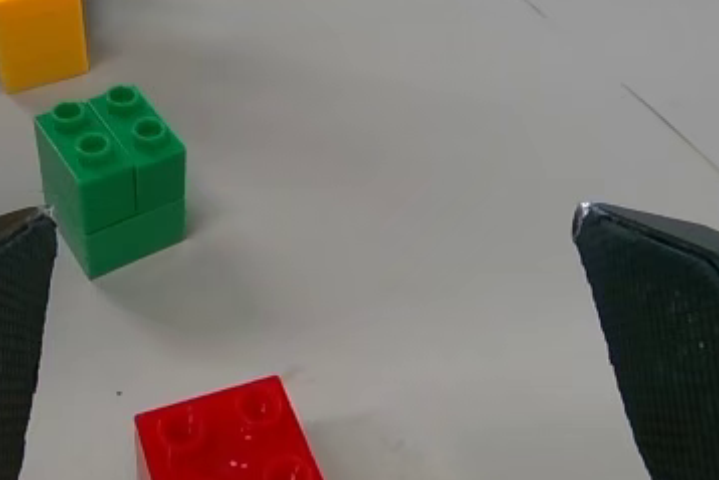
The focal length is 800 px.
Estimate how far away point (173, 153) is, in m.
0.209
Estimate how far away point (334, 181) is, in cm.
25.5
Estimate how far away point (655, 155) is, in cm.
27.9
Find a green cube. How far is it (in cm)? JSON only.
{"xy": [159, 155], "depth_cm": 20.8}
